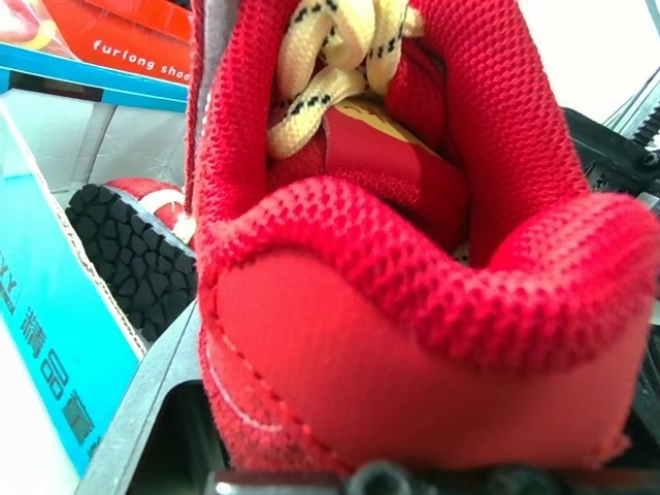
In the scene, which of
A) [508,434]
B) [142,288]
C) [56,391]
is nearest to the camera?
[508,434]

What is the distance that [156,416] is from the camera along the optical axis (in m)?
0.061

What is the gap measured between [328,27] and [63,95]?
0.220 metres

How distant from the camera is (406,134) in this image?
6.5 centimetres

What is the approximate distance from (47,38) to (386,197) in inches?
13.96

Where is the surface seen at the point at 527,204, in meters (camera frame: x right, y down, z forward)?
(0.030, -0.007, 0.061)

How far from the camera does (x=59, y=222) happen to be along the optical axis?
5.65 inches

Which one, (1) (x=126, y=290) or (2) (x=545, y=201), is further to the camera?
(1) (x=126, y=290)

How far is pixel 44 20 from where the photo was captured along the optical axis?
0.980 ft

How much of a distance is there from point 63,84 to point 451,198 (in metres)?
0.231

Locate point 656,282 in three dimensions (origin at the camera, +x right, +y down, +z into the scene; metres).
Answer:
(0.044, 0.004, 0.054)

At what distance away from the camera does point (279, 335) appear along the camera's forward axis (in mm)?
56

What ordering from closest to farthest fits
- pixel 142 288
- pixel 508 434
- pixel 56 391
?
pixel 508 434 → pixel 56 391 → pixel 142 288

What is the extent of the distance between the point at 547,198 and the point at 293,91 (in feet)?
0.134

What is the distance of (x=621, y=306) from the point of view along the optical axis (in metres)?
0.050

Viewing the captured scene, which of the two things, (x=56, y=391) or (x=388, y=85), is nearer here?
(x=388, y=85)

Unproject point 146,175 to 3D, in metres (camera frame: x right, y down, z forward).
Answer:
(-0.139, -0.056, 0.308)

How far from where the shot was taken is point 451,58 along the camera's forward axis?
0.062 metres

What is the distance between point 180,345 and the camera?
72 mm

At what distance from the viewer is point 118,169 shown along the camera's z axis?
11.16 inches

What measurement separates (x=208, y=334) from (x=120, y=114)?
0.242 m

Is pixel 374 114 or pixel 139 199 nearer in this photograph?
pixel 374 114
